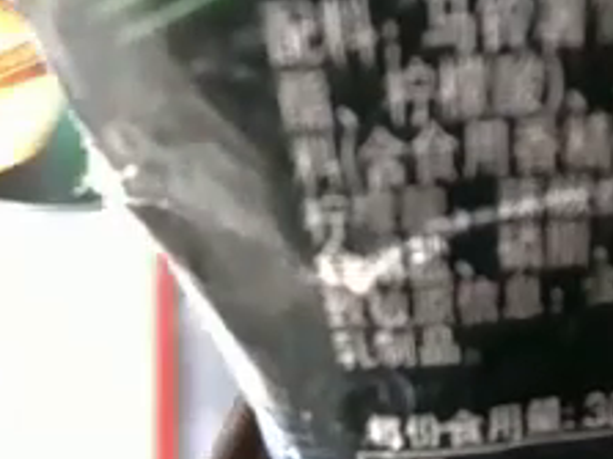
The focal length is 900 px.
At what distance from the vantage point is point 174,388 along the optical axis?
288 mm

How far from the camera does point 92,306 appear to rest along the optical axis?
0.34m

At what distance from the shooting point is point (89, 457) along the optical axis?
0.29 meters

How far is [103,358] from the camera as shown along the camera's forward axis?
0.32 metres

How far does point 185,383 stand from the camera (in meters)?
0.29
